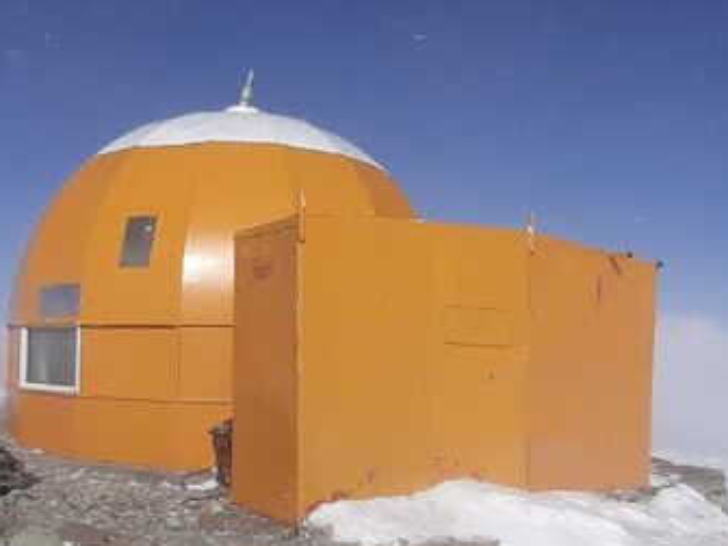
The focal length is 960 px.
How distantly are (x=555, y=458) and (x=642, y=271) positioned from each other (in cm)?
299

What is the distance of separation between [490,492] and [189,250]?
537cm

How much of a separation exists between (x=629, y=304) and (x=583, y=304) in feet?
3.84

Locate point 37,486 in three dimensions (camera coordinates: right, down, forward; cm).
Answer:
(-353, 231, 1004)

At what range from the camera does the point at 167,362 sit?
12.2 m

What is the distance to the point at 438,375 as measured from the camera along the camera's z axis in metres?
9.41

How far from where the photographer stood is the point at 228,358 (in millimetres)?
12123

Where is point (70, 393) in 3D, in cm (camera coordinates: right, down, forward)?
(-404, 166, 1284)

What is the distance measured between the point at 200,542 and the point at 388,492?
198 cm

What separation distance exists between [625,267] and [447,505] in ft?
14.9

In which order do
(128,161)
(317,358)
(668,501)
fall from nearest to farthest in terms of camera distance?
(317,358) → (668,501) → (128,161)

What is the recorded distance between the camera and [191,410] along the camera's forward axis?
12.1 metres

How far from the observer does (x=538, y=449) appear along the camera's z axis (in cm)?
1024

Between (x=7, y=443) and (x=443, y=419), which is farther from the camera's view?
(x=7, y=443)

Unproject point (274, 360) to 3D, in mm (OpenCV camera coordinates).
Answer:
(-873, 852, 9096)

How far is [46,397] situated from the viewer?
13.2 m

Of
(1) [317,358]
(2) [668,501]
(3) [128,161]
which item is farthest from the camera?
(3) [128,161]

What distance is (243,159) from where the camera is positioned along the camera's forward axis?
43.5 feet

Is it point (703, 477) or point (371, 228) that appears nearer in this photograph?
point (371, 228)

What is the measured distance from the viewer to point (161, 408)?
12152mm

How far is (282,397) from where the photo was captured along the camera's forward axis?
29.1 ft

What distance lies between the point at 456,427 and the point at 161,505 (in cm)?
303

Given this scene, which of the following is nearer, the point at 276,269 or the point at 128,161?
the point at 276,269
